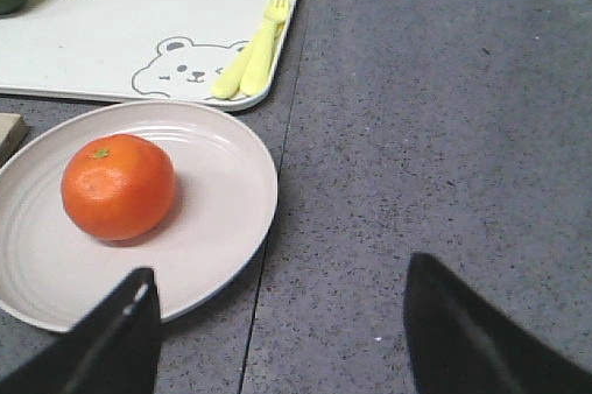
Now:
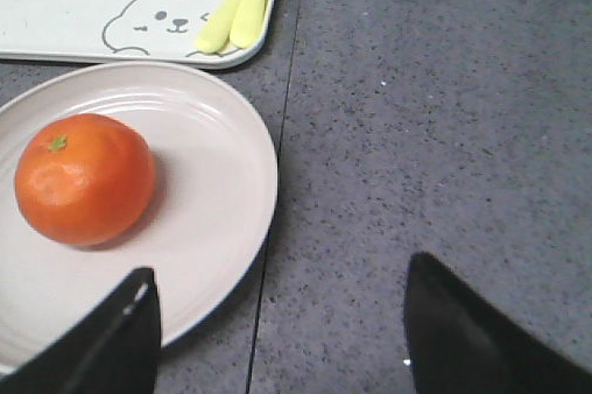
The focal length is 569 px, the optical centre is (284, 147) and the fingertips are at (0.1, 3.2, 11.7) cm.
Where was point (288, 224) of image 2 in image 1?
[283, 233]
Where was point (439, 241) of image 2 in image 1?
[409, 249]
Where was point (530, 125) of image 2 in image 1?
[487, 164]
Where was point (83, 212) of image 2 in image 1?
[119, 207]
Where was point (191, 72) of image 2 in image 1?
[208, 110]
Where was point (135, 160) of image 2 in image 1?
[163, 171]
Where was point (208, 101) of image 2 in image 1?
[221, 134]
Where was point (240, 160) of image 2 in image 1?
[246, 181]
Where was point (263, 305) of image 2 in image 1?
[261, 294]
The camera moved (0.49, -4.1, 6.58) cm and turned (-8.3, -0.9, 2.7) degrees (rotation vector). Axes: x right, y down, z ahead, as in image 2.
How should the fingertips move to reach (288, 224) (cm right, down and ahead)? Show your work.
Match in image 1: (283, 233)
Lens distortion: small
Without the rotation = (283, 233) rotated by (8.3, 0.9, -2.7) degrees = (294, 150)
Shift in y = 150 - 224 = -74 px
Pixels from centre = 150 - 147 = 3 px
Depth = (focal length * move down - pixels from centre * move ahead) / shift = (569 * (-4.1) - 3 * 6.58) / (-74) = (-2332.9 - 19.74) / (-74) = -2352.64 / (-74) = 31.8 cm
Right of the camera = (x - centre x) * depth / focal length = (288 - 284) * 31.8 / 569 = 0.2 cm
Down from the camera = (y - centre y) * depth / focal length = (224 - 147) * 31.8 / 569 = 4.3 cm
From the fingertips = (right, down, depth) - fingertips = (0.2, 4.3, 31.8) - (0.1, 3.2, 11.7) = (0.1, 1.1, 20.1) cm
Between the fingers? no
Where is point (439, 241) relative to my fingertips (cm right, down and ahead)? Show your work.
Match in image 1: (409, 249)
Lens distortion: small
Without the rotation = (409, 249) rotated by (8.3, 0.9, -2.7) degrees = (419, 160)
Shift in y = 160 - 241 = -81 px
Pixels from centre = 160 - 147 = 13 px
Depth = (focal length * move down - pixels from centre * move ahead) / shift = (569 * (-4.1) - 13 * 6.58) / (-81) = (-2332.9 - 85.54) / (-81) = -2418.44 / (-81) = 29.9 cm
Right of the camera = (x - centre x) * depth / focal length = (439 - 284) * 29.9 / 569 = 8.1 cm
Down from the camera = (y - centre y) * depth / focal length = (241 - 147) * 29.9 / 569 = 4.9 cm
From the fingertips = (right, down, depth) - fingertips = (8.1, 4.9, 29.9) - (0.1, 3.2, 11.7) = (8.0, 1.7, 18.2) cm
Between the fingers? no
